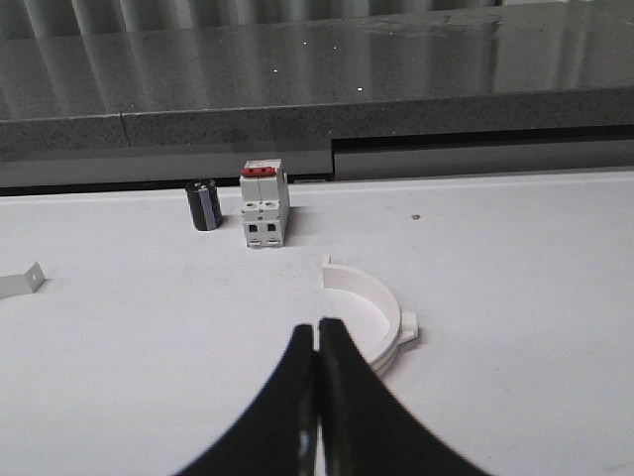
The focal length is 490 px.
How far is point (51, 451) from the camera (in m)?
0.293
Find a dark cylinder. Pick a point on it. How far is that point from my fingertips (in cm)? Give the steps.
Where the fingertips would meet: at (326, 360), depth ≈ 11.7 cm
Dark cylinder: at (201, 190), depth ≈ 48.2 cm
Forward = object depth − fingertip depth = 48.2 − 11.7 = 36.5 cm
Right of the fingertips ≈ -11.4 cm
Down from the fingertips ≈ -6.7 cm
Straight-line distance = √(forward² + right² + down²) = √(36.5² + (-11.4)² + (-6.7)²) = 38.8 cm
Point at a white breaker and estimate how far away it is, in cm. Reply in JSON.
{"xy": [264, 208], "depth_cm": 44.7}
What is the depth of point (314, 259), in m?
0.446
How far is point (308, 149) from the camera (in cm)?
56.2
